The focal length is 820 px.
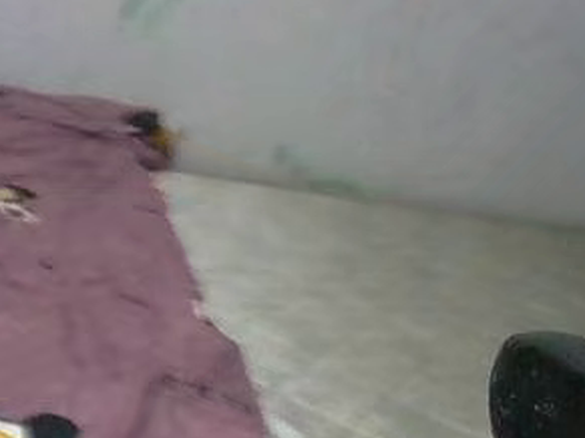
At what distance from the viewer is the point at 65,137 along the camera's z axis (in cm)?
124.4

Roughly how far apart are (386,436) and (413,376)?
0.14 metres

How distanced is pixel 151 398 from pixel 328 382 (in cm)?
23.2

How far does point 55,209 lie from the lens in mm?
1044

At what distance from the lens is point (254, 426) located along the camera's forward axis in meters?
0.74

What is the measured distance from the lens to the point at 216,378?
2.600 feet

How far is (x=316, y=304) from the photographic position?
3.466ft

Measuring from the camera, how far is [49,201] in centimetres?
106.4

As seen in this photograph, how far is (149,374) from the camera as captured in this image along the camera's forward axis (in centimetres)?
75.6

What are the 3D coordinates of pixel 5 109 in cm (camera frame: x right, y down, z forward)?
(-44.2, -16.9, 123.4)

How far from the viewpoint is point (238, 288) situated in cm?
103.8

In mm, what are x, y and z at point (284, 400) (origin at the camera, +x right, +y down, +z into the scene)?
(-8, 186, 825)

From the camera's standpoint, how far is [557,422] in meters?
0.09

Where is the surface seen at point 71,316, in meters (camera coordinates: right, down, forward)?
(-0.228, 0.101, 0.819)
